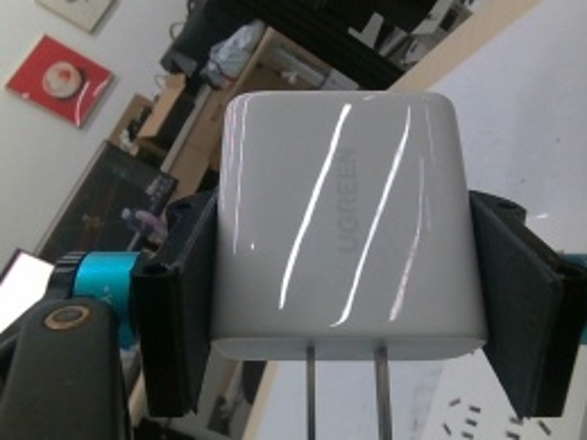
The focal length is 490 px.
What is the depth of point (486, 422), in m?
0.225
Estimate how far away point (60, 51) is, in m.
3.519
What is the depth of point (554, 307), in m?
0.071
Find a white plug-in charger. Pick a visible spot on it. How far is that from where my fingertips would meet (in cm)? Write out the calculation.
Where the fingertips would meet: pixel (342, 251), depth ≈ 11.2 cm
White plug-in charger: pixel (347, 280), depth ≈ 9.0 cm
Ahead = object depth - fingertip depth = 9.0 - 11.2 = -2.2 cm
Right of the fingertips ≈ -0.1 cm
Down from the fingertips ≈ 0.4 cm
Straight-line distance = √(ahead² + right² + down²) = √((-2.2)² + (-0.1)² + 0.4²) = 2.2 cm
